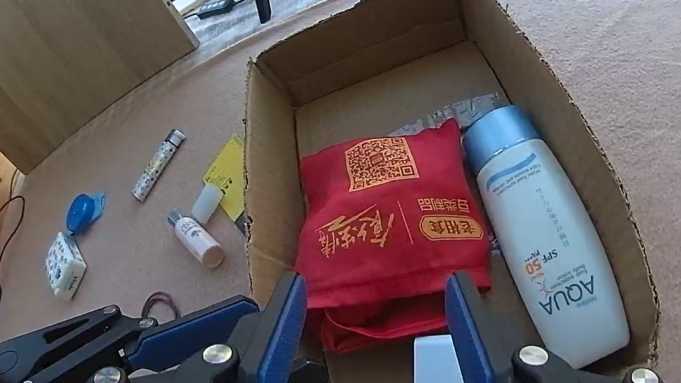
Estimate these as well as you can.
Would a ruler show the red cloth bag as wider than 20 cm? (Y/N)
N
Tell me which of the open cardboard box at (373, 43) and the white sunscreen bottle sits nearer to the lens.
the white sunscreen bottle
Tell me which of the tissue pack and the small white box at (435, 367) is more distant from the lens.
the tissue pack
